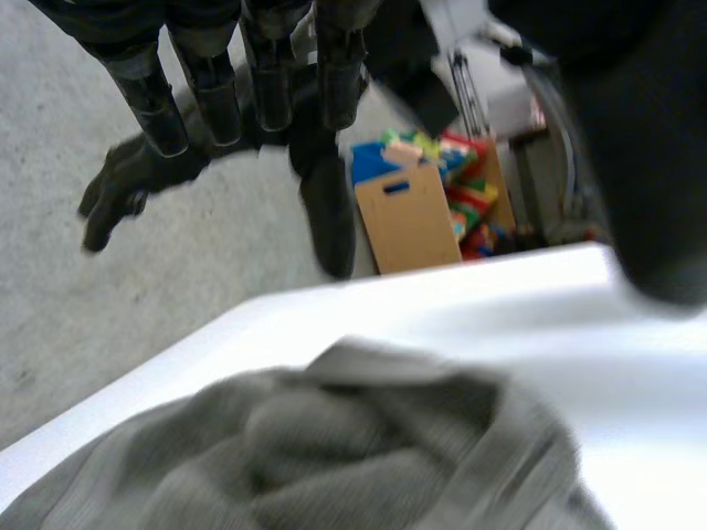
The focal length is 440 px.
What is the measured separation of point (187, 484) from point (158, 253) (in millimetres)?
631

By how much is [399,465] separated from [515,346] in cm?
23.4

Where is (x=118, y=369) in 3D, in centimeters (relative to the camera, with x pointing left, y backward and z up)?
(39.3, -71.8, -16.8)

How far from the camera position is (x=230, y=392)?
1.284 ft

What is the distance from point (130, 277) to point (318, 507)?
65.5 cm

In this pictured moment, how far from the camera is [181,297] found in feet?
2.76

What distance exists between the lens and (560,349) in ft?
1.31

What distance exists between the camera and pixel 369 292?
742mm

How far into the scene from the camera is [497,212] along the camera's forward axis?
206.4 cm

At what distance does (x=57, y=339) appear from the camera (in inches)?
25.62

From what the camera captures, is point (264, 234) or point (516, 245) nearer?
point (264, 234)

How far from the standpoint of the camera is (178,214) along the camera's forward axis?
2.824 ft

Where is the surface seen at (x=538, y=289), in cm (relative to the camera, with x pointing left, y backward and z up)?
(-23.0, -54.1, -2.6)

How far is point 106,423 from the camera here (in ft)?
1.78

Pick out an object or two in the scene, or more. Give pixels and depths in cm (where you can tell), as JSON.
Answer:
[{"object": "cardboard box", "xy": [411, 221], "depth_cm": 154.8}, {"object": "bunched towel", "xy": [365, 453]}]

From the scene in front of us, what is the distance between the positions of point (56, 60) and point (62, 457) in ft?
2.04

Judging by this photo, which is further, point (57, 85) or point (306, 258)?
point (306, 258)

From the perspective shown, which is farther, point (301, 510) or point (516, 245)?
point (516, 245)
